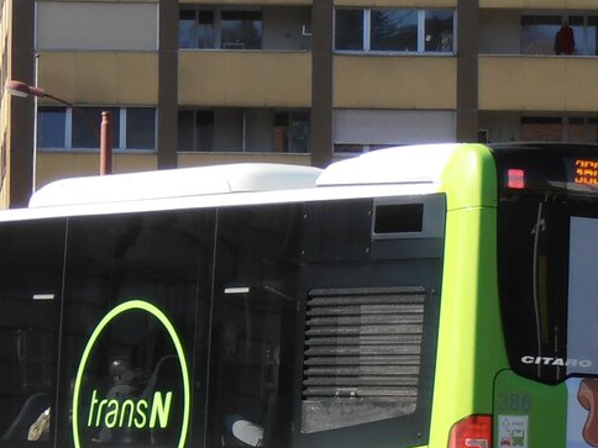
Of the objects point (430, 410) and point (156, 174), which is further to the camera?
point (156, 174)

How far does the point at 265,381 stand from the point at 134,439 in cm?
143

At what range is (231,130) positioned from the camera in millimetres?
59785

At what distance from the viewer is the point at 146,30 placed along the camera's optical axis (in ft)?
193

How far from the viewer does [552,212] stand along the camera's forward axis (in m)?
14.2

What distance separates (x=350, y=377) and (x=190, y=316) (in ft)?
5.18

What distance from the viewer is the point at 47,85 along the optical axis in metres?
58.4

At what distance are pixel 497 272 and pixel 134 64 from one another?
45.2 metres

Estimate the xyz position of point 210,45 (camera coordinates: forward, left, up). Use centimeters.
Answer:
(5952, 215, 436)

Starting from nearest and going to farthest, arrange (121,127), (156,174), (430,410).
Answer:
1. (430,410)
2. (156,174)
3. (121,127)

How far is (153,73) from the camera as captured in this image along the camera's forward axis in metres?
58.8

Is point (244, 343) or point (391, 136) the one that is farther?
point (391, 136)

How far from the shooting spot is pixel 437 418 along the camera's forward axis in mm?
13812

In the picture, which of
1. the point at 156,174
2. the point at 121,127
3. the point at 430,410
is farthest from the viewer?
the point at 121,127

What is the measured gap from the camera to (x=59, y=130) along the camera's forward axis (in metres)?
59.0

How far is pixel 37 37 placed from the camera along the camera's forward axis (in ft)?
192

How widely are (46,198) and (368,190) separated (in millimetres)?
3740

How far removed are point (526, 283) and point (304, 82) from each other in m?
45.5

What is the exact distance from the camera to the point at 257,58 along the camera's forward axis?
59.3 meters

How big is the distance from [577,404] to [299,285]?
1884 mm

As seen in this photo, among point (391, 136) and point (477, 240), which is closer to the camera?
point (477, 240)

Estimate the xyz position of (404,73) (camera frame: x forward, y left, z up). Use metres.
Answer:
(59.59, -2.56, 3.66)

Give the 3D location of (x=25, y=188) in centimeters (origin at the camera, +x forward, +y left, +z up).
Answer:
(5848, 657, 86)
